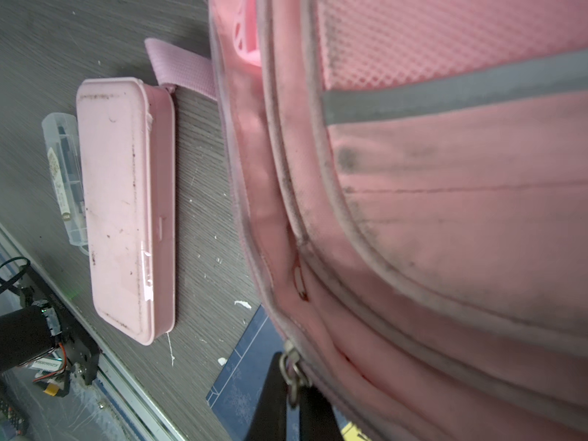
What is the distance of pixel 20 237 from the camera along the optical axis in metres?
0.388

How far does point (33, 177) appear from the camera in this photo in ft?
1.094

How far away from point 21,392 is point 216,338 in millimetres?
587

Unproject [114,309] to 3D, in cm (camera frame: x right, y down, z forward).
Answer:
(-16.2, 7.6, 22.4)

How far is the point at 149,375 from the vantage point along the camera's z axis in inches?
10.66

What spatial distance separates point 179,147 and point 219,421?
22.1 cm

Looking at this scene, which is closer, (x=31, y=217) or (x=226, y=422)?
(x=226, y=422)

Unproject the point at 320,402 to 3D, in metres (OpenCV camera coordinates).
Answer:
(0.008, 0.049, 0.070)

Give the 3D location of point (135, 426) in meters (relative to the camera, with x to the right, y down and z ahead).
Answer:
(-0.192, 0.235, 0.298)

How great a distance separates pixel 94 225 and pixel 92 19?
17.7cm

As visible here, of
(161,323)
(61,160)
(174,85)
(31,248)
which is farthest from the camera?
(31,248)

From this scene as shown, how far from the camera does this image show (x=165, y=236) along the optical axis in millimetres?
204

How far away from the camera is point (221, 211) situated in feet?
0.621

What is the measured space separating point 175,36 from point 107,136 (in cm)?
8.8

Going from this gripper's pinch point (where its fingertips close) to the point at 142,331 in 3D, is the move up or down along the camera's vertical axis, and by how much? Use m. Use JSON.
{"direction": "down", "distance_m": 0.038}

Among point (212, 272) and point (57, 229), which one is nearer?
point (212, 272)

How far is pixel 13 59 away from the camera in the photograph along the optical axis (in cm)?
30.9

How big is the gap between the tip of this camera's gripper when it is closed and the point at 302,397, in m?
0.021

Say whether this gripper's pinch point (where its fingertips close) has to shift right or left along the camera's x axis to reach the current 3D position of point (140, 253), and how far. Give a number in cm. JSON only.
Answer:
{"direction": "left", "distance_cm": 12.0}

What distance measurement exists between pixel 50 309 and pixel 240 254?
33.5 centimetres

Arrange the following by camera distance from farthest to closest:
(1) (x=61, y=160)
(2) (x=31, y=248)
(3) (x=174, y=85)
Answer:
(2) (x=31, y=248) > (1) (x=61, y=160) > (3) (x=174, y=85)

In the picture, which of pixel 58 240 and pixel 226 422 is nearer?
pixel 226 422

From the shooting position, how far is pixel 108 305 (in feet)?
0.748

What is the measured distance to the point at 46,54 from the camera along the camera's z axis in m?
0.273

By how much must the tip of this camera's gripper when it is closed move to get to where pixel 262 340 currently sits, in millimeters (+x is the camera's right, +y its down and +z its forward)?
(-22, 30, 83)

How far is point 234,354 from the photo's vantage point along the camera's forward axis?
19.2 cm

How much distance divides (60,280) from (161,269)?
0.256 m
